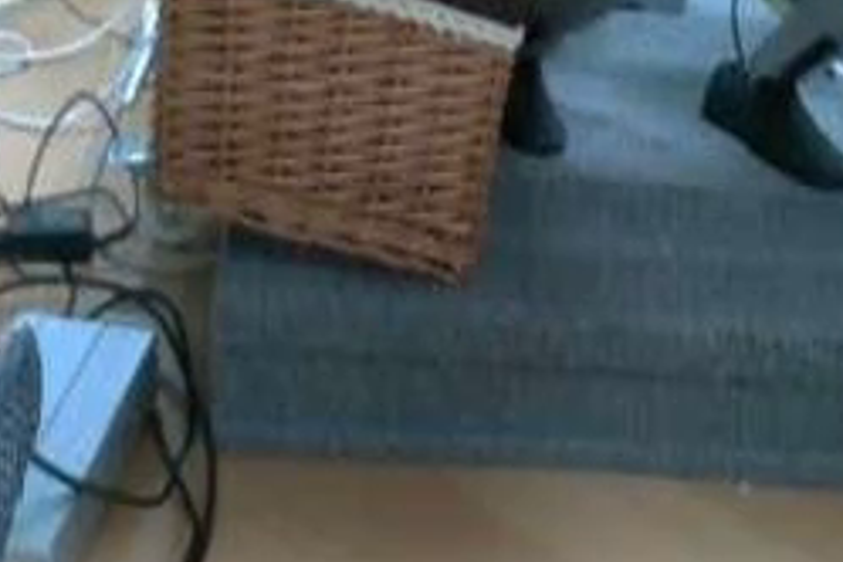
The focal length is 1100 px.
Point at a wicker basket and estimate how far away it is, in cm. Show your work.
Pixel: (326, 103)
Endpoints: (168, 67), (491, 155)
Size in pixels = sqrt((491 - 168)^2 + (155 - 67)^2) = 335 px
True size: about 28.0 cm
Depth = focal length * true size / size in pixels = 1100 * 28.0 / 335 = 91.9 cm
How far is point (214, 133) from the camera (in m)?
0.94
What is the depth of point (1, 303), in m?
1.12
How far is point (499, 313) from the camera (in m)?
0.96
